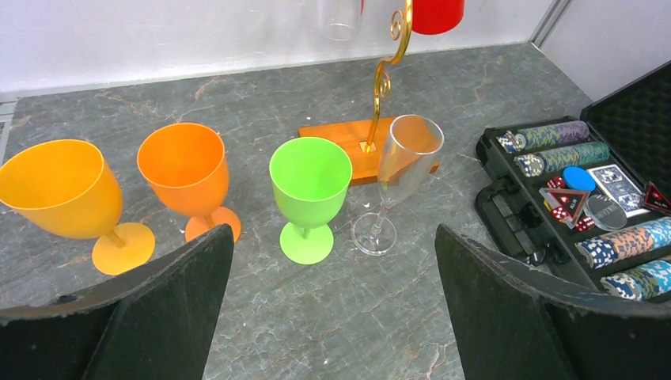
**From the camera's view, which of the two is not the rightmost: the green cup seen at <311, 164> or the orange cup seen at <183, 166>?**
the orange cup

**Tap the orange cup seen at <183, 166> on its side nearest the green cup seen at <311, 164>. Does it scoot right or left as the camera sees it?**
left

